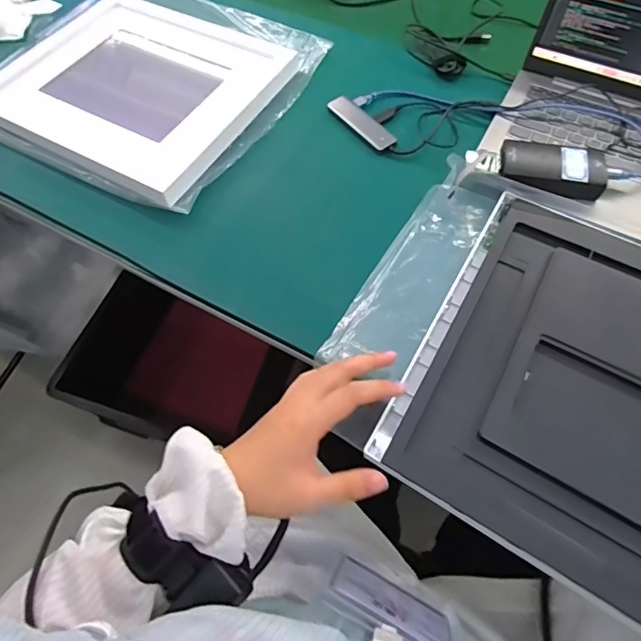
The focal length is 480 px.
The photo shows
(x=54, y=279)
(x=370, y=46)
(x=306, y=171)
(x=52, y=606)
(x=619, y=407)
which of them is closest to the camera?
(x=52, y=606)

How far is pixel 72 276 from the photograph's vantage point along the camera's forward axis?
1.215 metres

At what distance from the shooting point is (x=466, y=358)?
0.409 metres

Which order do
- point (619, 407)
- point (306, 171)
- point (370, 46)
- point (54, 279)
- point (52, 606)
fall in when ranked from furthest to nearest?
point (54, 279) > point (370, 46) > point (306, 171) > point (619, 407) > point (52, 606)

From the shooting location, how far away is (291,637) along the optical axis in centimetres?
30.4

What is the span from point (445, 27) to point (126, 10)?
1.584ft

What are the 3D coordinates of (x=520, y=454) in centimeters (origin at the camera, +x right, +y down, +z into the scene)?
(15.6, 10.0, 38.3)

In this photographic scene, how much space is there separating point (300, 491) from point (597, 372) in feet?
0.857

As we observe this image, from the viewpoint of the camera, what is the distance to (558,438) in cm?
38.5

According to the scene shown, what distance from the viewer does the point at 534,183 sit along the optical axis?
47.2 centimetres

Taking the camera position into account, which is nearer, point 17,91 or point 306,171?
point 306,171

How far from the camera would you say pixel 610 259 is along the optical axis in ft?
1.450

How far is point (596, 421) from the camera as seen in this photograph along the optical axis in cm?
38.7

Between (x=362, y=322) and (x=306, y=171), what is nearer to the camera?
(x=362, y=322)

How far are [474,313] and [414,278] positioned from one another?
0.220 ft

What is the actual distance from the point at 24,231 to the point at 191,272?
819 millimetres

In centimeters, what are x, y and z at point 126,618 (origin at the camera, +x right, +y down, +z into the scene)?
(-12.8, 19.3, 35.9)

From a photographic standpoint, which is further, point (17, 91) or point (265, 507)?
point (17, 91)

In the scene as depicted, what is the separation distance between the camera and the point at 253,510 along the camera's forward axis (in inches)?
13.88

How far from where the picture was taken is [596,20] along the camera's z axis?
520 millimetres

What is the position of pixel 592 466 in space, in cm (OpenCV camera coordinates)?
(20.8, 10.8, 37.7)

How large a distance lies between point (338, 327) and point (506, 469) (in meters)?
0.178

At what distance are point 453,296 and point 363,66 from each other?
35.6 cm
